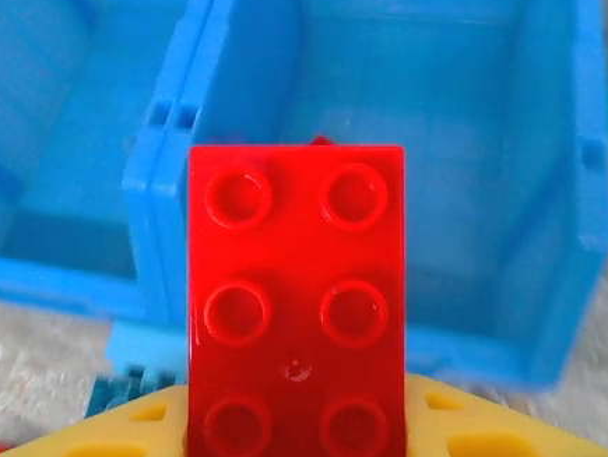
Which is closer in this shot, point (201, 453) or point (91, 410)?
point (201, 453)

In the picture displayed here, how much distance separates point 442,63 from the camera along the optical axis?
0.328 metres

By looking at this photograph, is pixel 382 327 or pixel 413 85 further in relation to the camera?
pixel 413 85

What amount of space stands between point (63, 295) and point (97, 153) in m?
0.121

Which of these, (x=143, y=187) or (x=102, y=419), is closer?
(x=102, y=419)

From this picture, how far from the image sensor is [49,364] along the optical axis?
28.7 centimetres

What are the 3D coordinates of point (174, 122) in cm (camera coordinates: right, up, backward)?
(-4.9, 4.0, -20.2)

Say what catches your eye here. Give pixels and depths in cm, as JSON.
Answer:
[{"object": "bright blue plastic tray", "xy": [579, 147], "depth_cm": 17.9}]

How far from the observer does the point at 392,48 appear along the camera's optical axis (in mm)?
336

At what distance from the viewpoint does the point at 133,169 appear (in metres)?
0.195

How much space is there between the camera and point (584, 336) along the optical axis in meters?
0.263

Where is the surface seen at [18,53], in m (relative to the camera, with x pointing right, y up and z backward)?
(-0.166, 0.102, -0.306)

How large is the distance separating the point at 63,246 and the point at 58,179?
46mm

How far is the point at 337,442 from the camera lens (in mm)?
72

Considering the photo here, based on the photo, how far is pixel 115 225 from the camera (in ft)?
1.026

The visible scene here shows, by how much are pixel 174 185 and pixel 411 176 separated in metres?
0.153

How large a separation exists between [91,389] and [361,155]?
0.256 meters

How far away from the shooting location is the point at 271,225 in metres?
0.071
